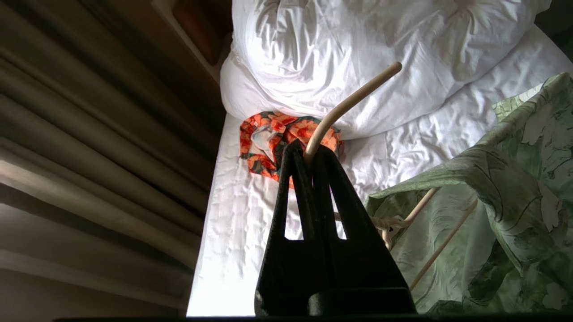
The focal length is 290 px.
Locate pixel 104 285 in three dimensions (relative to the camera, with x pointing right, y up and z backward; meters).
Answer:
(-0.890, -0.603, -1.378)

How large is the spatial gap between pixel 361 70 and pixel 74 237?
1454mm

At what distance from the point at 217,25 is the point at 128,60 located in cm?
59.8

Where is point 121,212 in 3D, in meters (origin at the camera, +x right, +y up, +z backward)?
(-0.788, -0.242, -1.351)

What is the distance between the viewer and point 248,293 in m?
0.81

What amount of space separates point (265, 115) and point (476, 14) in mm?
697

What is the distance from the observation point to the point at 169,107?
5.875 ft

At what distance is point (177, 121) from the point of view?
182.1 cm

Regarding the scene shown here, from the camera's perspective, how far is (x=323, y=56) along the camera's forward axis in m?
0.82

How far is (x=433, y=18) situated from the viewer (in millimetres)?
769

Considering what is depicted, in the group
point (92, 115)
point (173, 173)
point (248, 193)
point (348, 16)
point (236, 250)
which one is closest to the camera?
point (348, 16)

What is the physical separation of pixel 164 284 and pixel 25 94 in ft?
3.73

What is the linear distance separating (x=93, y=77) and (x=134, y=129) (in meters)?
0.33

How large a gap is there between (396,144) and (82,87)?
1501 millimetres

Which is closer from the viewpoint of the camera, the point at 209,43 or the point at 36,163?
the point at 36,163

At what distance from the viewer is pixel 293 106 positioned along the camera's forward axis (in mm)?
967

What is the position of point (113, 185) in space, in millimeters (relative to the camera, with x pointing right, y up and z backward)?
(-861, -120, -1415)

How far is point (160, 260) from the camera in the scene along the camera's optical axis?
1.64m

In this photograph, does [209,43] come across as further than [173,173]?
No

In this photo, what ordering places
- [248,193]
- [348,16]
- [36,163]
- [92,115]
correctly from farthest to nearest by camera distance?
[92,115] > [36,163] > [248,193] > [348,16]

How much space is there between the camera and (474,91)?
798 millimetres

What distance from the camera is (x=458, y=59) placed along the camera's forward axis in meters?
0.77

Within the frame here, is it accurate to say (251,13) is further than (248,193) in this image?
No
